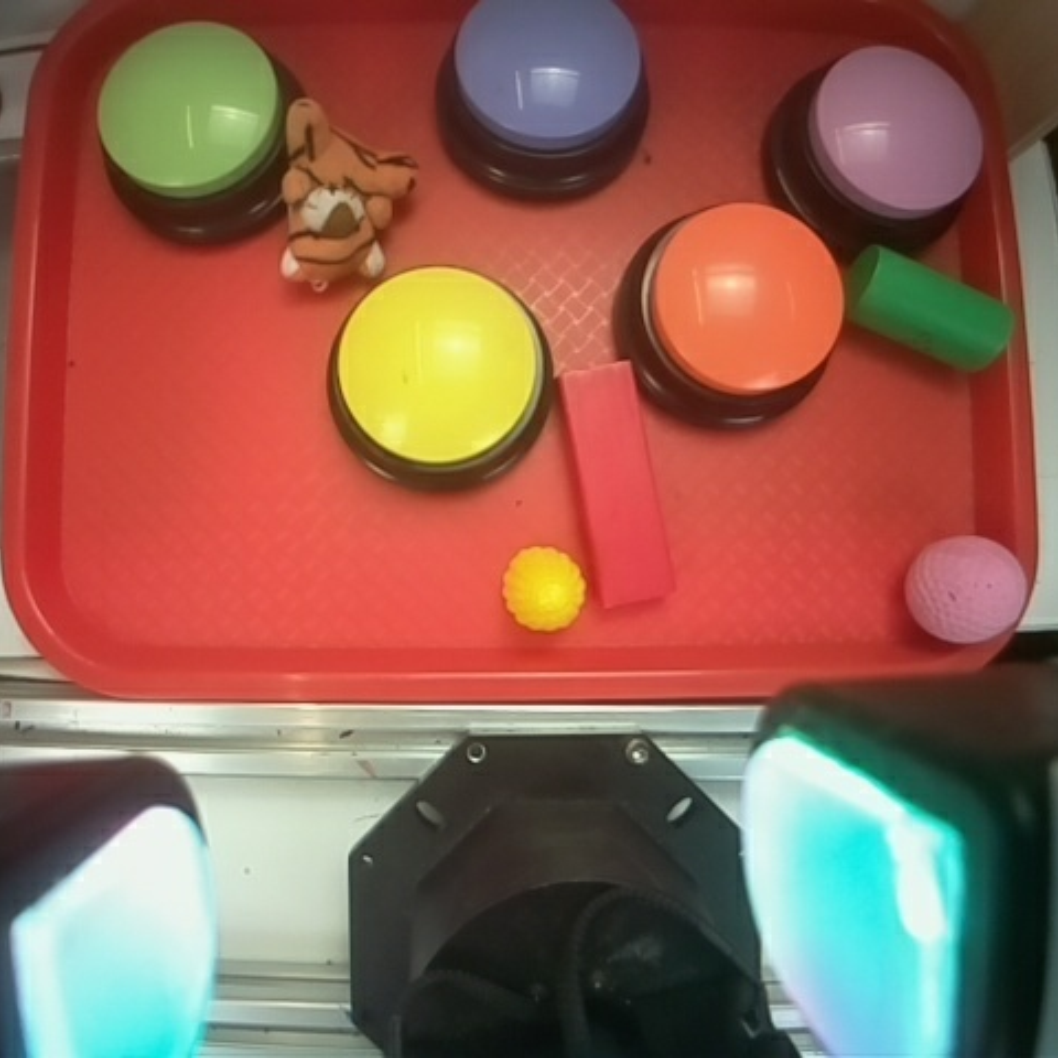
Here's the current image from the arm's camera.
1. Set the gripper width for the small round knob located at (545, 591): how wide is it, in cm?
3.0 cm
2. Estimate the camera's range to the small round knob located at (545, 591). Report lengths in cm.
26.6 cm
